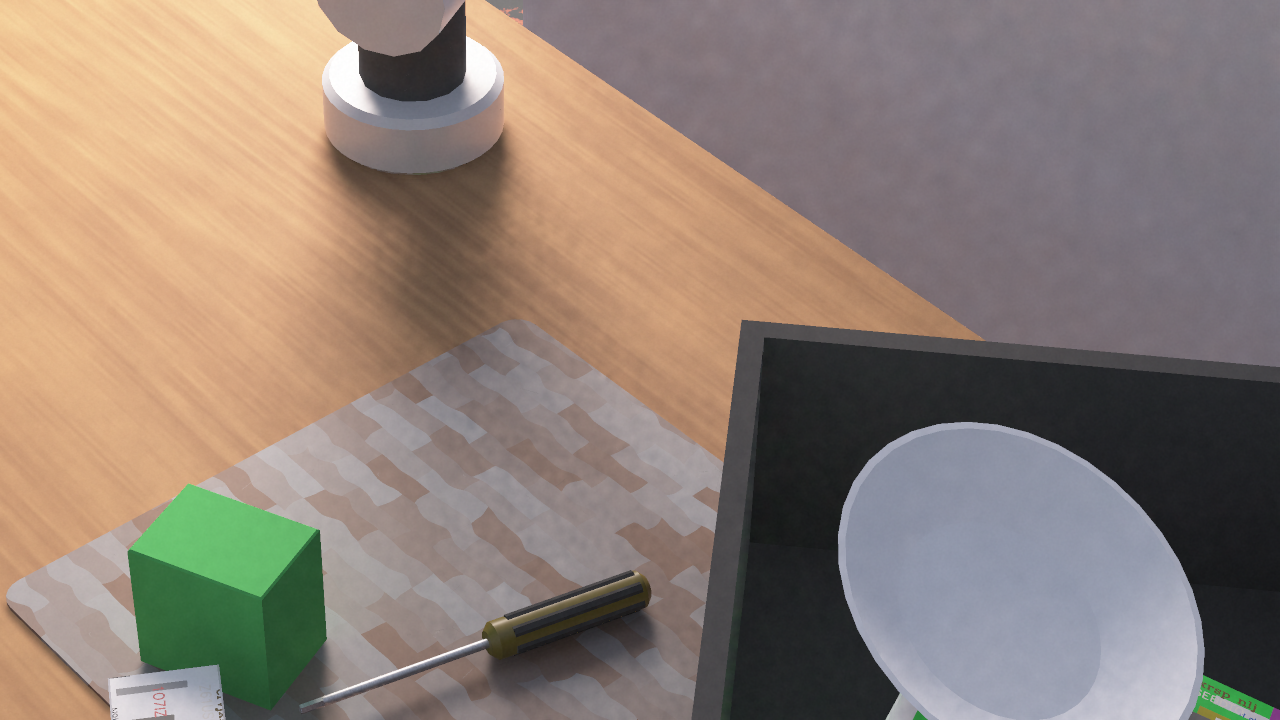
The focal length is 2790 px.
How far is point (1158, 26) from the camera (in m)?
1.423
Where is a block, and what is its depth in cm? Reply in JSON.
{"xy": [229, 593], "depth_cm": 111.4}
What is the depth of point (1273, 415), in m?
1.153
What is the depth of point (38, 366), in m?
1.317
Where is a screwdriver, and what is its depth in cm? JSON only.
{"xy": [528, 628], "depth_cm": 116.8}
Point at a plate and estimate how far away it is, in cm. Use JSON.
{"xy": [1015, 583], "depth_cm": 106.6}
